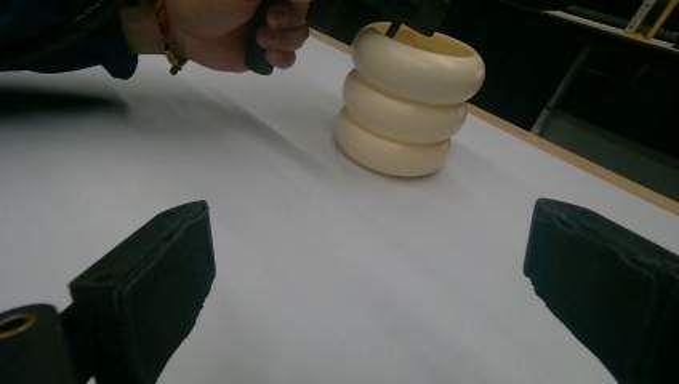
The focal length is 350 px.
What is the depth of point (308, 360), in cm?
15.4
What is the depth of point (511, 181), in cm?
32.7
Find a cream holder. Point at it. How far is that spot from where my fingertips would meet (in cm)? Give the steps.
Where the fingertips would meet: pixel (366, 212), depth: about 11.2 cm
Cream holder: pixel (413, 82), depth: about 23.5 cm
Forward = object depth - fingertip depth = 23.5 - 11.2 = 12.3 cm
Right of the fingertips: about 4.2 cm
Down from the fingertips: about -8.0 cm
Distance = sqrt(forward^2 + right^2 + down^2) = sqrt(12.3^2 + 4.2^2 + (-8.0)^2) = 15.3 cm
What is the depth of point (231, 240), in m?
0.20
